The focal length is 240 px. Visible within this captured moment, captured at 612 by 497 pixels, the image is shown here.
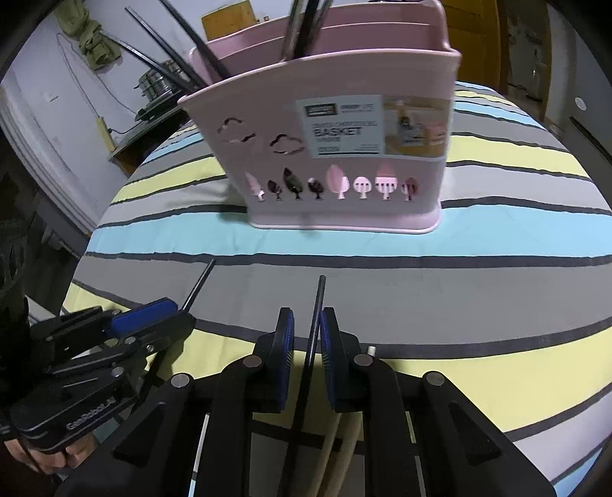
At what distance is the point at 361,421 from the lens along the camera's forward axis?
0.091m

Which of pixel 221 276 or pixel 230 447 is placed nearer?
pixel 230 447

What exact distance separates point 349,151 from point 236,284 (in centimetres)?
10.7

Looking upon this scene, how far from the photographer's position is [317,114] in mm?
93

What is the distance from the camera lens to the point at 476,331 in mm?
95

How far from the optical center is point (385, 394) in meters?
0.060

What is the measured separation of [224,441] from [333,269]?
110mm

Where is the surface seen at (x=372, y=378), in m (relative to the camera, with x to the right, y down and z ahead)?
(0.022, 0.040, 0.068)

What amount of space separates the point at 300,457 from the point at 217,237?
6.47 inches

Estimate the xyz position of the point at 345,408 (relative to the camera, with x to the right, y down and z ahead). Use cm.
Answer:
(1.3, 5.0, 6.5)

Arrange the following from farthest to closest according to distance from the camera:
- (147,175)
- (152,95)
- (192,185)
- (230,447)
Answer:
(152,95) → (147,175) → (192,185) → (230,447)

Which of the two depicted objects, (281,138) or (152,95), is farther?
(152,95)

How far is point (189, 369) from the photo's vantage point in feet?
0.414

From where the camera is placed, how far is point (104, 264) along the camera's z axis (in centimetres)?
22.1

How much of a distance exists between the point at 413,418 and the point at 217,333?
0.391 feet

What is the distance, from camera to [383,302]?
4.74 inches

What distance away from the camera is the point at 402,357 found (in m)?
0.102

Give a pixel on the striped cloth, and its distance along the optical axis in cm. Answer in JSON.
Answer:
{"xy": [497, 244], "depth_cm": 11.4}
